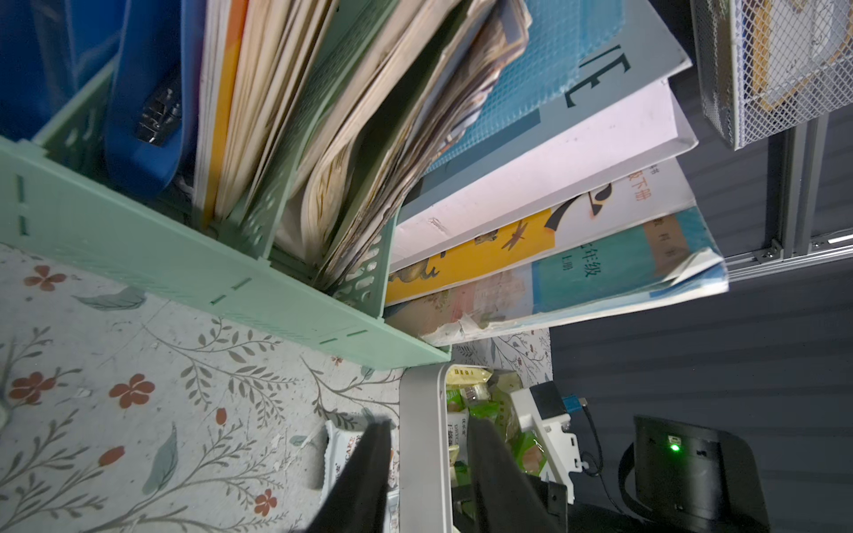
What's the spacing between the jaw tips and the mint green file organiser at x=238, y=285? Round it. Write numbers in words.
Thirteen centimetres.
